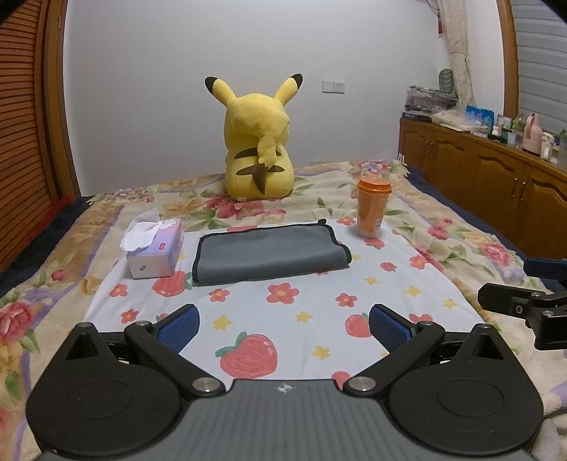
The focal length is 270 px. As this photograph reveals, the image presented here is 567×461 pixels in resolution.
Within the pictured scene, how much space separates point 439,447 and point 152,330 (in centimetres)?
10.7

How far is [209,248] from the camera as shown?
0.551 meters

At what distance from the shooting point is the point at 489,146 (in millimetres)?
1044

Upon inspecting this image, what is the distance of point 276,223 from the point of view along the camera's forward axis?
72.0 cm

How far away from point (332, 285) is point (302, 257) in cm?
8.2

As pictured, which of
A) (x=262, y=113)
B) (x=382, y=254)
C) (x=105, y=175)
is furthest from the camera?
(x=105, y=175)

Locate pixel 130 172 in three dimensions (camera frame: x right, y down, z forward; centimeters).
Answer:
(-114.1, -53.4, 162.5)

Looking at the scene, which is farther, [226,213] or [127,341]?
[226,213]

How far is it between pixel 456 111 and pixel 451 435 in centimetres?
206.9

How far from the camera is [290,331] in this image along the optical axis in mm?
370

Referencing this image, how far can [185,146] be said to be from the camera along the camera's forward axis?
1.641 meters

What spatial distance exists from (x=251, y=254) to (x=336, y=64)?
1.722 meters

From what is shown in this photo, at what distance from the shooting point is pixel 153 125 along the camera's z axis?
150.5 cm

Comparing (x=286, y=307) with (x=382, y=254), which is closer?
(x=286, y=307)

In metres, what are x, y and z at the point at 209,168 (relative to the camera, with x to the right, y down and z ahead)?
(-0.545, -0.548, 1.755)

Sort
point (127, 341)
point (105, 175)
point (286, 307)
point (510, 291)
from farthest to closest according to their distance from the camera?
point (105, 175), point (286, 307), point (510, 291), point (127, 341)

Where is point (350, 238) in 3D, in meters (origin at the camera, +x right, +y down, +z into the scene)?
(0.149, -0.017, 0.611)

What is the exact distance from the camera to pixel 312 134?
5.882 feet

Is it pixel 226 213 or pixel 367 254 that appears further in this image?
pixel 226 213

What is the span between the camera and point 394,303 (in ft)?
1.360

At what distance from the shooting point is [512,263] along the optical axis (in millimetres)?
511

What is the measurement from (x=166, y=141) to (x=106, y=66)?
2.586 ft

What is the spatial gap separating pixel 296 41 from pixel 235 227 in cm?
156.7
